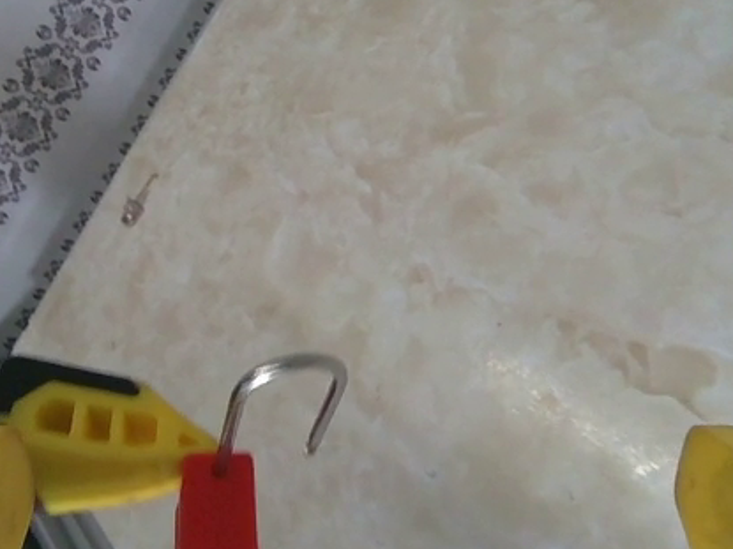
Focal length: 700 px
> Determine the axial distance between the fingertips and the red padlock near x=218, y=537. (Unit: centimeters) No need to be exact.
Something like 6cm.
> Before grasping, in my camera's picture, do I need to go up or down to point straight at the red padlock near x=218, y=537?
Down, toward the red padlock near x=218, y=537.
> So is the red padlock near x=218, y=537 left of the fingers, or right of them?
Left!
